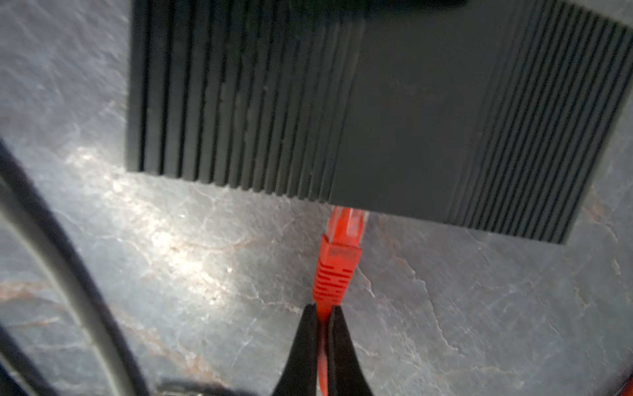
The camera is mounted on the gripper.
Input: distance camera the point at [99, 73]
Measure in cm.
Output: 7.0 centimetres.
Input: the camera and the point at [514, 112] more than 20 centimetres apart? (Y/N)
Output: N.
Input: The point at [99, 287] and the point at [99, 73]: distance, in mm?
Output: 72 millimetres.
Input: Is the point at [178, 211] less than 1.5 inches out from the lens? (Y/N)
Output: N.
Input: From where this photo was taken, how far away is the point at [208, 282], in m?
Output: 0.091 metres.
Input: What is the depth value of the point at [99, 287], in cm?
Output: 8.5 centimetres.
